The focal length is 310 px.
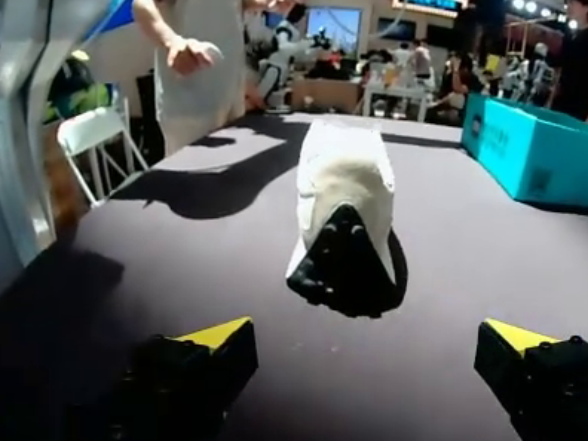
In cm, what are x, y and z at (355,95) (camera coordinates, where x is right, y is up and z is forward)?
(50.7, 109.9, 256.2)

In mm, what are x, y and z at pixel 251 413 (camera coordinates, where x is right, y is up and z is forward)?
(-32, -116, 165)

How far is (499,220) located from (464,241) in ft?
0.312

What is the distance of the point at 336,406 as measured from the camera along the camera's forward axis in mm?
167

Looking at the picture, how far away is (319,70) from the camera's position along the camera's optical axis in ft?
9.384

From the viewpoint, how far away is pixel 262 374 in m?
0.190

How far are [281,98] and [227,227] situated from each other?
3279mm

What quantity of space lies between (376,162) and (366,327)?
0.124 meters

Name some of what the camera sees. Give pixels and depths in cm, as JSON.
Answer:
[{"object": "shoe", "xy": [343, 210], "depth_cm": 21.2}]

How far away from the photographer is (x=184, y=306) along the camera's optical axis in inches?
9.70

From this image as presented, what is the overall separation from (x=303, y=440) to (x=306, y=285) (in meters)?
0.126

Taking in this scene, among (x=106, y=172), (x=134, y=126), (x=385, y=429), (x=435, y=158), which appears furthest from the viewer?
(x=134, y=126)

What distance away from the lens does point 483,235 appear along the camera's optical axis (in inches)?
12.88

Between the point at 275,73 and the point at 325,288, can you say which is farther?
the point at 275,73

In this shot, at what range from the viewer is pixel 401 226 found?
35.4 centimetres

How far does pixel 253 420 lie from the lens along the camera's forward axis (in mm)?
160

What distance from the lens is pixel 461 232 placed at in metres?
0.337

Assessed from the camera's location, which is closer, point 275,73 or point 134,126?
point 134,126
